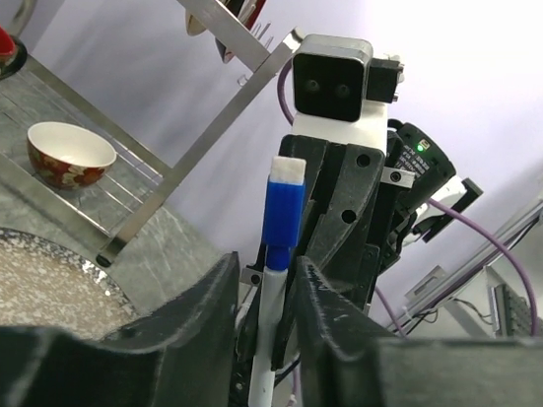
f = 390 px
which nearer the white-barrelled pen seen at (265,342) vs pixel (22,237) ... the white-barrelled pen seen at (265,342)
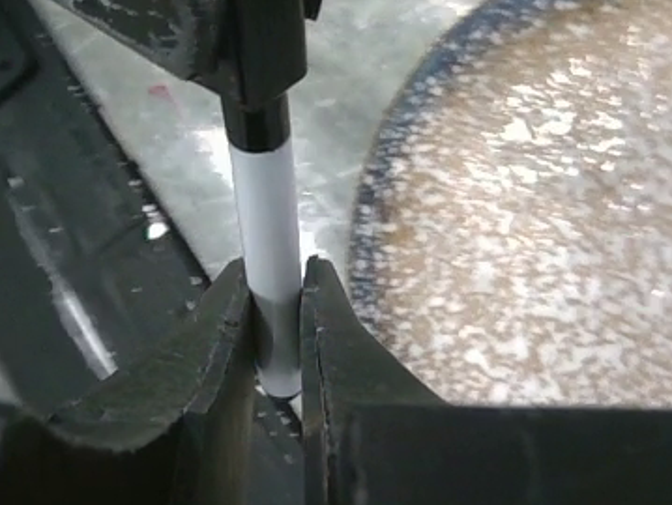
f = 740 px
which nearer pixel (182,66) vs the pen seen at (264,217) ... pixel (182,66)
